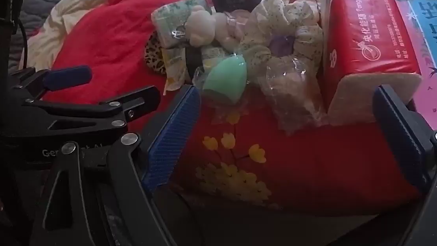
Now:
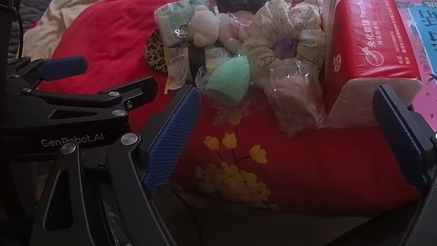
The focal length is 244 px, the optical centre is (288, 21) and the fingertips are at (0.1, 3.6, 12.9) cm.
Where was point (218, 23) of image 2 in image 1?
[214, 23]
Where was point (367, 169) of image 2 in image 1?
[370, 168]
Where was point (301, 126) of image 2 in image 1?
[300, 125]
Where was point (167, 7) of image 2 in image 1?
[163, 9]
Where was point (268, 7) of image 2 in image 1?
[264, 5]
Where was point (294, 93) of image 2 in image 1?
[291, 91]
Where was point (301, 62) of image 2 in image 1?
[298, 59]
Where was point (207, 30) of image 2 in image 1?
[203, 30]
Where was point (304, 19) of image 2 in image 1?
[300, 16]
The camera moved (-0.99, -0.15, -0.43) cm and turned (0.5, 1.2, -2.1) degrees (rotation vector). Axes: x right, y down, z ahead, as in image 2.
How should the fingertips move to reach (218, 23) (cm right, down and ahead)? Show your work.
In image 1: (214, 23)
Lens distortion: small
With the camera's turn undone = (214, 23) rotated by (-0.5, -1.2, 2.1) degrees = (208, 22)
Shift in x = 208 − 218 = -10 px
Pixels from centre = 208 − 288 = -80 px
Depth = (focal length × move right − pixels from centre × move ahead) / shift = (244 × (-0.99) − (-80) × (-0.43)) / (-10) = (-241.56 − 34.4) / (-10) = -275.96 / (-10) = 27.6 cm
Right of the camera ≈ -8.2 cm
Down from the camera ≈ 0.3 cm
From the fingertips = (right, down, depth) − fingertips = (-8.2, 0.3, 27.6) − (0.1, 3.6, 12.9) = (-8.3, -3.3, 14.7) cm
Between the fingers? no
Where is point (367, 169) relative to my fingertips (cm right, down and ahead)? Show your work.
In image 1: (370, 168)
Lens distortion: too large to triangulate
Estimated depth ≈ 20.0 cm
Right of the camera ≈ 7.8 cm
Down from the camera ≈ 14.7 cm
From the fingertips = (right, down, depth) − fingertips = (7.8, 14.7, 20.0) − (0.1, 3.6, 12.9) = (7.7, 11.1, 7.1) cm
Between the fingers? no
